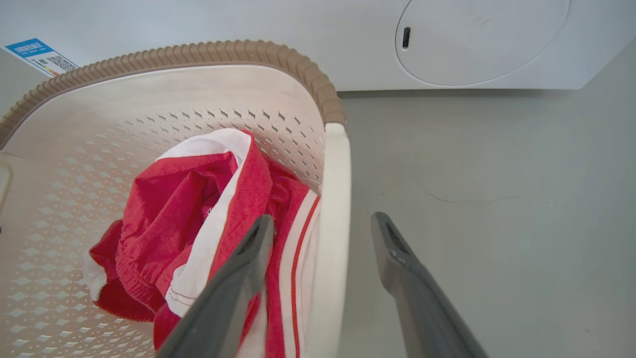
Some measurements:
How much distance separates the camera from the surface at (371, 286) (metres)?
0.236 metres
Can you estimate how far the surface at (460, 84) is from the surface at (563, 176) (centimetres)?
13.7 centimetres
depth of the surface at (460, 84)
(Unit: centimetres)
22.7 centimetres
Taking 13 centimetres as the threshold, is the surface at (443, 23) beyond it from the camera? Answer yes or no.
yes
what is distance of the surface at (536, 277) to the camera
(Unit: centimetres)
21.0 centimetres
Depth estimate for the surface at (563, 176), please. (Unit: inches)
9.1 inches
